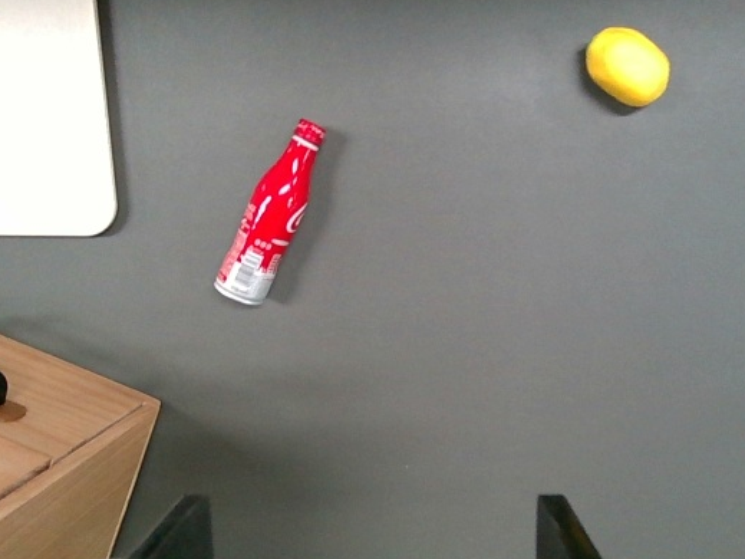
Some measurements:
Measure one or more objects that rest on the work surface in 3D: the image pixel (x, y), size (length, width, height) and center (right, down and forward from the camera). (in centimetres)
- yellow lemon: [630, 68], [7.9, 5.6, 4.6], [23.6, -19.9, 52.1] cm
- red coca-cola bottle: [276, 207], [18.9, 5.2, 4.0], [-9.5, -6.6, 57.2] cm

